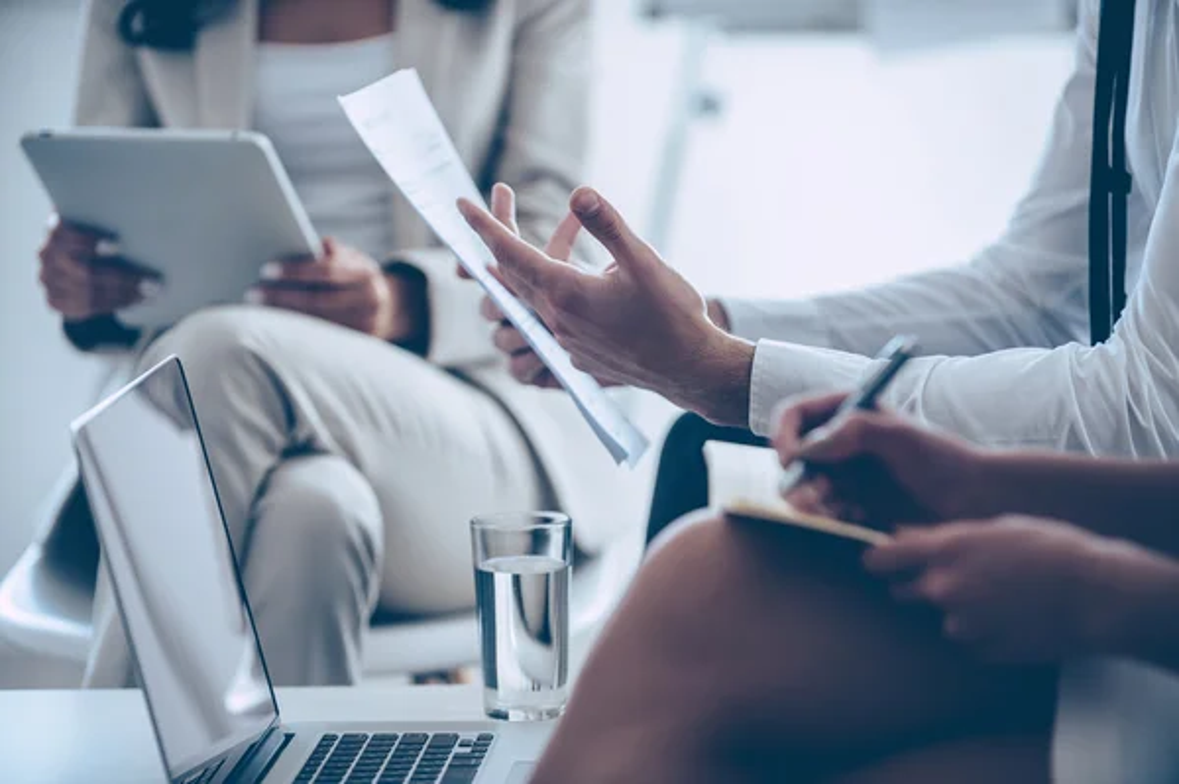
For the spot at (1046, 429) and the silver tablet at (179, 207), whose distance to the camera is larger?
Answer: silver tablet at (179, 207)
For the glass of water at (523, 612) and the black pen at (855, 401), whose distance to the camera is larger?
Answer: glass of water
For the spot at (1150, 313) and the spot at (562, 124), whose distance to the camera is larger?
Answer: spot at (562, 124)
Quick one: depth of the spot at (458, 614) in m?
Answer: 1.81
